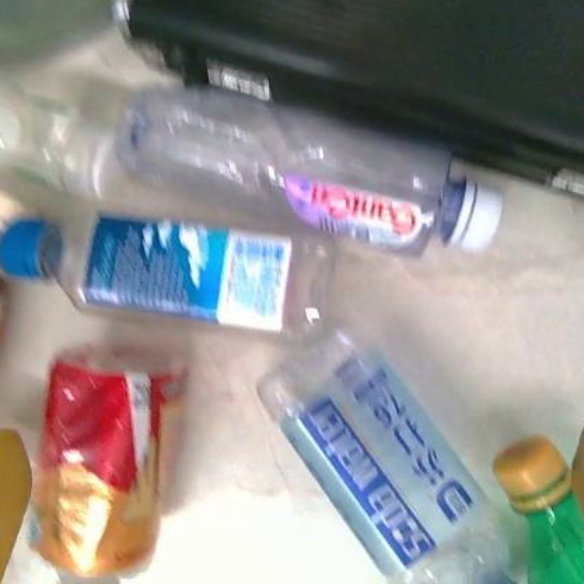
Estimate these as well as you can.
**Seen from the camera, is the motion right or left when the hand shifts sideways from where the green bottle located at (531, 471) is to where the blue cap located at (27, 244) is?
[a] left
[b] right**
a

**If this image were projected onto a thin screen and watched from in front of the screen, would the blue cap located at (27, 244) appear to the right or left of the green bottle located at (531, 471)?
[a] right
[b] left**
b

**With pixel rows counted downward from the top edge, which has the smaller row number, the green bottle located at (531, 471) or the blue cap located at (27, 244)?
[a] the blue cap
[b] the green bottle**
a

